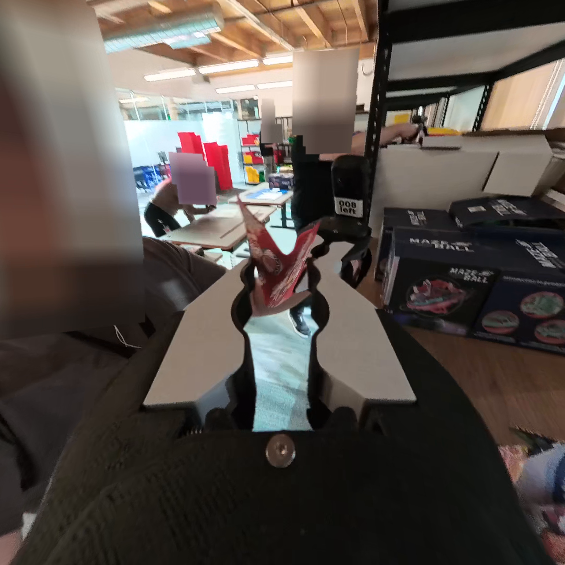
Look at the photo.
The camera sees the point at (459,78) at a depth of 55.1 in.
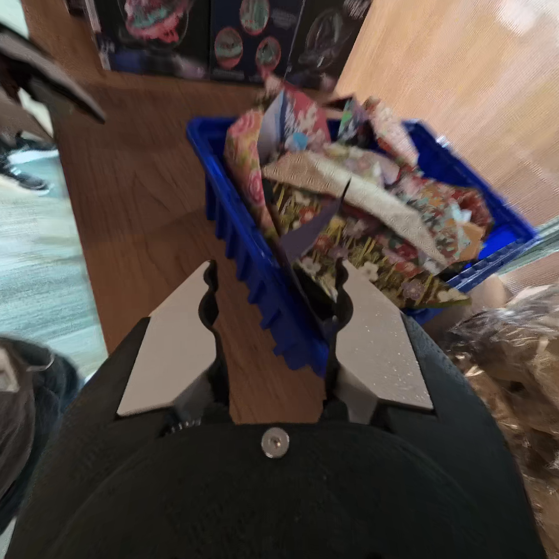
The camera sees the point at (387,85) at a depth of 20.4 in.
